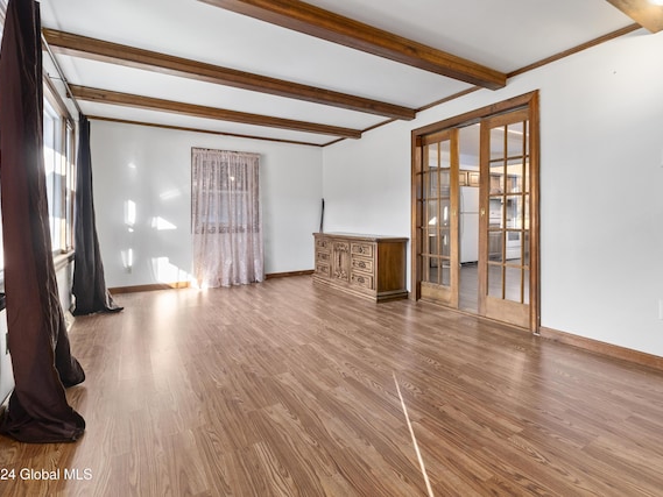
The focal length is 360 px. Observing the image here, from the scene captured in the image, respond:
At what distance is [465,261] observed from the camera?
8.05 metres

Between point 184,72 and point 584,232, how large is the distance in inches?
147

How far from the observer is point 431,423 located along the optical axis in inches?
74.2

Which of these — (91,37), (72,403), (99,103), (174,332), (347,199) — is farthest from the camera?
(347,199)

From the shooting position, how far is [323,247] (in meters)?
5.91

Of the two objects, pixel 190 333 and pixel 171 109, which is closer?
pixel 190 333

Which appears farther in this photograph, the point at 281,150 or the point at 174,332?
the point at 281,150

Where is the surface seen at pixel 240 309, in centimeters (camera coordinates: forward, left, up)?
(438, 108, -73)

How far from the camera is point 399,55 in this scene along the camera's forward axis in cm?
284

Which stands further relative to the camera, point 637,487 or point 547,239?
point 547,239

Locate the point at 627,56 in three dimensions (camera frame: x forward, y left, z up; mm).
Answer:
(2619, -2222, 1442)

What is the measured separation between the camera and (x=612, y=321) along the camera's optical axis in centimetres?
276

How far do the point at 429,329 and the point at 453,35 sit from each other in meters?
2.56

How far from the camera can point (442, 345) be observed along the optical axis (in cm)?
306

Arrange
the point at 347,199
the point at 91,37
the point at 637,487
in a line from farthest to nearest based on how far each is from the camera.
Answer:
the point at 347,199 → the point at 91,37 → the point at 637,487

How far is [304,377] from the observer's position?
8.05ft

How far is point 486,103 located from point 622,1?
1.65 metres

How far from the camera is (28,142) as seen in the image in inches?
72.6

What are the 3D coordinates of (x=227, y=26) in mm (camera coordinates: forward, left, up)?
(2694, 760, 1639)

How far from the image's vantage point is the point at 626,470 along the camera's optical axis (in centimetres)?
149

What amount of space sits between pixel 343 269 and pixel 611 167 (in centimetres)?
344

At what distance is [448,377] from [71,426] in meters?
2.15

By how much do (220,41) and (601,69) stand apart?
3.03m
